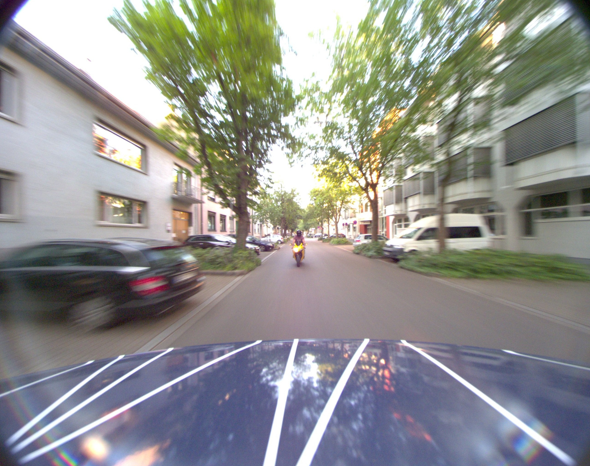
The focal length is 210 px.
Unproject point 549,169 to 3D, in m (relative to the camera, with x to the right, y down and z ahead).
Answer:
(10.11, -2.50, 8.25)

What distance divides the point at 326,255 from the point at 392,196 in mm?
11298

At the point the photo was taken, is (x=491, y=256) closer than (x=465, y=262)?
No

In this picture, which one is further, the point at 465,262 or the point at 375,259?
the point at 375,259

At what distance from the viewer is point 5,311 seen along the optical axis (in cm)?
329

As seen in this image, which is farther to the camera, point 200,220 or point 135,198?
point 200,220

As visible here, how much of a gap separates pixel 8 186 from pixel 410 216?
977 inches

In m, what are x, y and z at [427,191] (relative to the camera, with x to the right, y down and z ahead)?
(10.53, -3.25, 16.51)

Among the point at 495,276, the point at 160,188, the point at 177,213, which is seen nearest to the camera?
the point at 495,276

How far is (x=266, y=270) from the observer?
9.44 metres

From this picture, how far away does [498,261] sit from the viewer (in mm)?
6805

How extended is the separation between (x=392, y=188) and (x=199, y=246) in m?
16.2

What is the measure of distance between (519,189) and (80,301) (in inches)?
589

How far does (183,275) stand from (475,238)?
40.2ft

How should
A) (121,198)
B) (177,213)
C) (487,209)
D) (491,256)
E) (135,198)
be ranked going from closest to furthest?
(491,256), (121,198), (135,198), (487,209), (177,213)

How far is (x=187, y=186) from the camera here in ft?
56.1

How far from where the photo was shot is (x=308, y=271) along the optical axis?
28.9 feet

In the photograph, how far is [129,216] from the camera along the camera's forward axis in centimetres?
1400

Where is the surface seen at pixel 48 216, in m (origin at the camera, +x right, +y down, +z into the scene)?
(-8.67, -0.56, 7.41)

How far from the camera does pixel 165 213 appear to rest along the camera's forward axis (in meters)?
13.8

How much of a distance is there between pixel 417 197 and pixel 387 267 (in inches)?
420

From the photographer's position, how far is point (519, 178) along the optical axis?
9.35m

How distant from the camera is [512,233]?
10.8 metres
